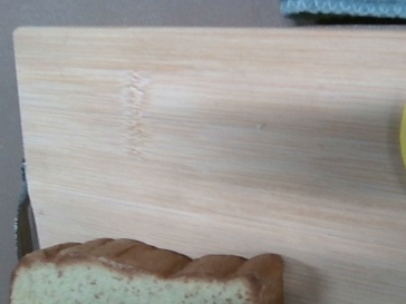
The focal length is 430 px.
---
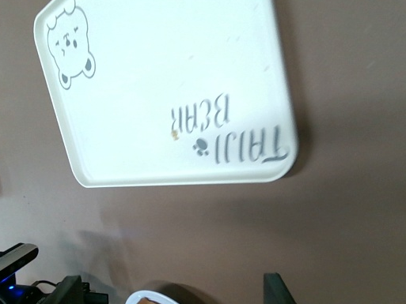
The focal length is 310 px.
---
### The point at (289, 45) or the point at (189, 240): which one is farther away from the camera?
The point at (189, 240)

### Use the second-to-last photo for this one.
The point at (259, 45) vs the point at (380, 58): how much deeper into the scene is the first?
0.8 inches

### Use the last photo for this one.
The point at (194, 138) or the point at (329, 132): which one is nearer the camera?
The point at (329, 132)

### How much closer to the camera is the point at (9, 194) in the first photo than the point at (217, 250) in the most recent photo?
3.7 inches

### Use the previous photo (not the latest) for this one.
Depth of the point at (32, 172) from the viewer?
8.9 inches

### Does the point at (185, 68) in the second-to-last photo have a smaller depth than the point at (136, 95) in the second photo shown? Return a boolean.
True

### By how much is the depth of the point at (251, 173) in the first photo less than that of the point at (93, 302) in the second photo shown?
13.0 inches

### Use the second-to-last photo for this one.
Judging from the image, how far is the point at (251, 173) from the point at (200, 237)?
1.5 inches

